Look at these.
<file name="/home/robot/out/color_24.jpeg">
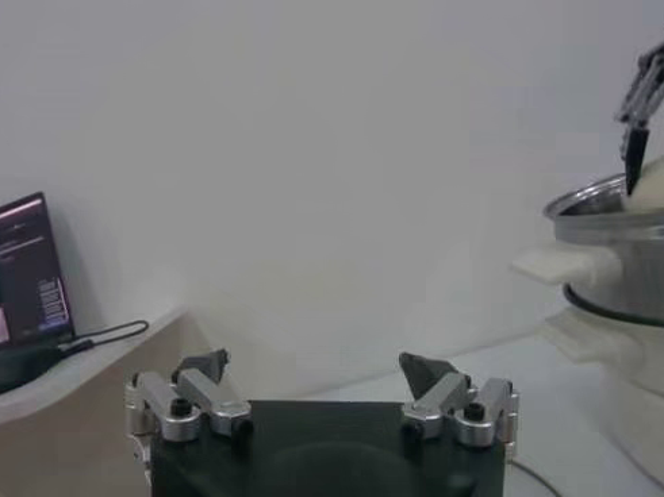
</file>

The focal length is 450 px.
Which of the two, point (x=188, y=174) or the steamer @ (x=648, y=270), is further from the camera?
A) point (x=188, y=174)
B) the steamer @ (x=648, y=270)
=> A) point (x=188, y=174)
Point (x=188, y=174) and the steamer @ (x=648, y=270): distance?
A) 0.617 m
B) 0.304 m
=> A) 0.617 m
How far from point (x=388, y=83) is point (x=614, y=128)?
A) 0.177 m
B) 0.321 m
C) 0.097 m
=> B) 0.321 m
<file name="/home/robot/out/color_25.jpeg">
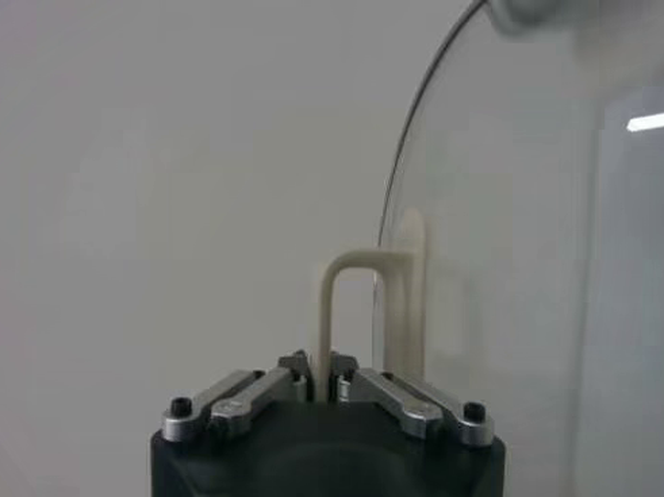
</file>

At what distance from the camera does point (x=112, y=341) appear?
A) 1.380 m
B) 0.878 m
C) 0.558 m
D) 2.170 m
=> C) 0.558 m
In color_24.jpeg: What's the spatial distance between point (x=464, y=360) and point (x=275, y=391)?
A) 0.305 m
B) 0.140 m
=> A) 0.305 m
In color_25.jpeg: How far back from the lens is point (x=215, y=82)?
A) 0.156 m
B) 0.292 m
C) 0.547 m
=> C) 0.547 m
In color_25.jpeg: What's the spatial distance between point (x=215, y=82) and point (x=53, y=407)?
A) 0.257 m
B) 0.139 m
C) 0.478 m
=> C) 0.478 m
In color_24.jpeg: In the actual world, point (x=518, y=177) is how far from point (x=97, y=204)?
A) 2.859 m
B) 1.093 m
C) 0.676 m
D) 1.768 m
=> C) 0.676 m
